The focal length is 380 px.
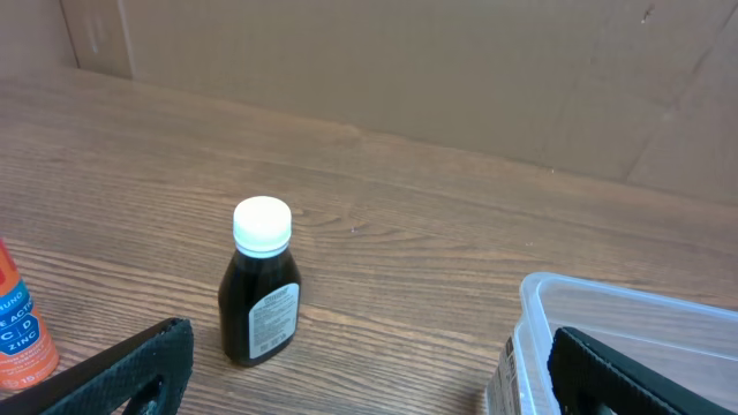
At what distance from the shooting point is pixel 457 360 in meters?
0.27

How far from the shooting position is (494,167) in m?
0.56

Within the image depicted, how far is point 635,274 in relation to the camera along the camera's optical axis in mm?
402

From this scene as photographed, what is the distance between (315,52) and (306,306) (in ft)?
1.29

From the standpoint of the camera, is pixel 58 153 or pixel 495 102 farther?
pixel 495 102

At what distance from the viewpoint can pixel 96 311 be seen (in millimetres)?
253

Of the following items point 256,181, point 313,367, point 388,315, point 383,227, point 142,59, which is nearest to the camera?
point 313,367

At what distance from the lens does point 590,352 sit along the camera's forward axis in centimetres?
7.9

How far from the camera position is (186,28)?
540 millimetres

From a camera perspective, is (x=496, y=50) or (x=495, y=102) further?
(x=495, y=102)

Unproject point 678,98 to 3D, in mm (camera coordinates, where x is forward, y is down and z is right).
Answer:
(526, -157, 436)

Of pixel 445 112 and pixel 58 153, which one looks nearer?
pixel 58 153

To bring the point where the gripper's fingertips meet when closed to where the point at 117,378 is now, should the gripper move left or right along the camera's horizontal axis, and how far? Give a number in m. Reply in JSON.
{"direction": "left", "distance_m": 0.046}

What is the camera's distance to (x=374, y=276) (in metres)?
0.33

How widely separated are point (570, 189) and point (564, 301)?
38.6cm

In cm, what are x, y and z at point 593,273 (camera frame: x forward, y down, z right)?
(39.0, 6.8, 23.2)

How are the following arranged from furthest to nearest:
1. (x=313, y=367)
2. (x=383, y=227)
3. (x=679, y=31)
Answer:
1. (x=679, y=31)
2. (x=383, y=227)
3. (x=313, y=367)

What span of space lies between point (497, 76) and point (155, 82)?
52.8cm

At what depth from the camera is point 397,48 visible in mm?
528

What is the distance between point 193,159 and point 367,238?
22.9 centimetres

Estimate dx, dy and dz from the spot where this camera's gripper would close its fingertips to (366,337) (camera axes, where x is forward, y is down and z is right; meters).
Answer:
(0.180, 0.061, -0.003)

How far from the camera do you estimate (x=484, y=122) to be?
57.3cm

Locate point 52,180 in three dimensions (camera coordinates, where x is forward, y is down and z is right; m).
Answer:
(0.358, -0.028, -0.308)

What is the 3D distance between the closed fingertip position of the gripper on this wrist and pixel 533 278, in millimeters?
148

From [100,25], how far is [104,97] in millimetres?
118

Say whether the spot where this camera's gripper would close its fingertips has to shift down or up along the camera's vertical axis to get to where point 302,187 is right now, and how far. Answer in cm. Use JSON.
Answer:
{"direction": "up", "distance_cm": 5.8}
